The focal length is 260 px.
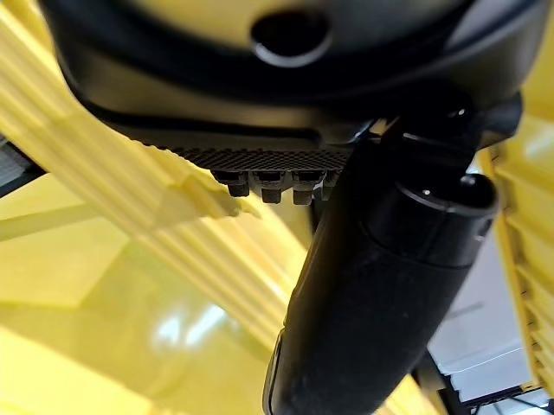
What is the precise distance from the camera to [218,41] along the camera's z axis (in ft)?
0.164

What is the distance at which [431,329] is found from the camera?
0.073 m

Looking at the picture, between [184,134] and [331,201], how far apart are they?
0.044 m

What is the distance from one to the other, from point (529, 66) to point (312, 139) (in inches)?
1.90

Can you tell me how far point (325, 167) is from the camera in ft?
0.299

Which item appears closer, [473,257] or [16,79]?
[473,257]

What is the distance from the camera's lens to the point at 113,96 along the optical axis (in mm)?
60

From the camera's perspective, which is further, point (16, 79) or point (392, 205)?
point (16, 79)

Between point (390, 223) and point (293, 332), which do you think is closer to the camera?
point (390, 223)

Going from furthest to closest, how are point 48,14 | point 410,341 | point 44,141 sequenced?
point 44,141 > point 410,341 > point 48,14

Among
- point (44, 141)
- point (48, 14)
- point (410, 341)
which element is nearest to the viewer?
point (48, 14)

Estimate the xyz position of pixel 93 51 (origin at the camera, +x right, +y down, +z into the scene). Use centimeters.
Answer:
(-3.7, -3.2, 5.0)

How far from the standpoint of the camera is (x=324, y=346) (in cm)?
8.7

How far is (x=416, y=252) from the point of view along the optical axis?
2.43 inches

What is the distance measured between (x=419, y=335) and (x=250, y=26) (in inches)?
3.30

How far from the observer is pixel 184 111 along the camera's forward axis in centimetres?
6.1

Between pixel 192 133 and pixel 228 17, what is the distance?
0.097 feet

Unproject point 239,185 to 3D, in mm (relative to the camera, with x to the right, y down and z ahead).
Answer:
(-25, -16, 131)

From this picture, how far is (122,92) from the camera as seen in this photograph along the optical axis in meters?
0.058

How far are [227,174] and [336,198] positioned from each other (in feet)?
0.221

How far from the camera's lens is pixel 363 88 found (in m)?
0.054

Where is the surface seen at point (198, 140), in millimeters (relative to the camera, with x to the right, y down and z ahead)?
(-25, -21, 72)

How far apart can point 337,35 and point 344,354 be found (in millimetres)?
86
